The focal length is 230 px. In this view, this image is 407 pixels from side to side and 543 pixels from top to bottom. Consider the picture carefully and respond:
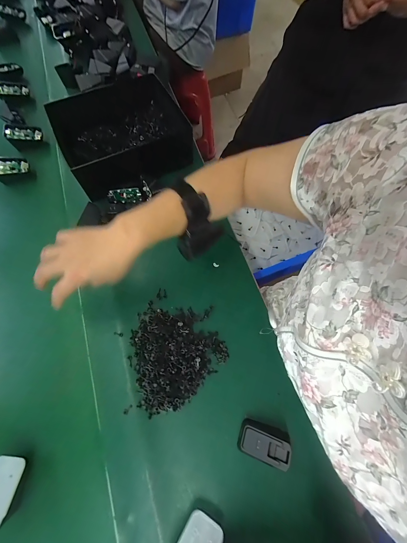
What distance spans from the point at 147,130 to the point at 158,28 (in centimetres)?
67.0

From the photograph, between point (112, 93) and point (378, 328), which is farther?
point (112, 93)

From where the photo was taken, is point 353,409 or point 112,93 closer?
point 353,409

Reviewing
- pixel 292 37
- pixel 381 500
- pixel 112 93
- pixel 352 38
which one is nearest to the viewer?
pixel 381 500

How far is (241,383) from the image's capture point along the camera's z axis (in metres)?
0.405

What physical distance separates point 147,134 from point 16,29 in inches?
21.26

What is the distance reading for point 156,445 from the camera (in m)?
0.332

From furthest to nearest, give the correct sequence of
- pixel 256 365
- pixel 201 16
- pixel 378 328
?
pixel 201 16
pixel 256 365
pixel 378 328

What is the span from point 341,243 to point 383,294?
51 mm

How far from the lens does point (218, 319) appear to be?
1.515 feet

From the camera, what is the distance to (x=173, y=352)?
35.2 cm

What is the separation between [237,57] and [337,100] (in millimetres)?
854

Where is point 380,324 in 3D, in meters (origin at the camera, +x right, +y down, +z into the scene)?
(0.131, 0.039, 0.170)

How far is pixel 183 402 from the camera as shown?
339mm

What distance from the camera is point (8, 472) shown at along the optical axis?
0.947 feet

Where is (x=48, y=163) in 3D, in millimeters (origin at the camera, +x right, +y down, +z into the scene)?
(-346, -241, 513)

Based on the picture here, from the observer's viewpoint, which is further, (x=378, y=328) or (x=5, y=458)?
(x=5, y=458)

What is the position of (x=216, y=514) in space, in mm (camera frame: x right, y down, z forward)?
(17, 309, 291)

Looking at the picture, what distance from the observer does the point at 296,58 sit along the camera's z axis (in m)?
0.715

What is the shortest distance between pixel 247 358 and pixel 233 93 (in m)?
1.754

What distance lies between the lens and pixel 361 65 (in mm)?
661

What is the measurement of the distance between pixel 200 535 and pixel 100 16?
1068mm

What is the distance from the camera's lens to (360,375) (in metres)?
0.194
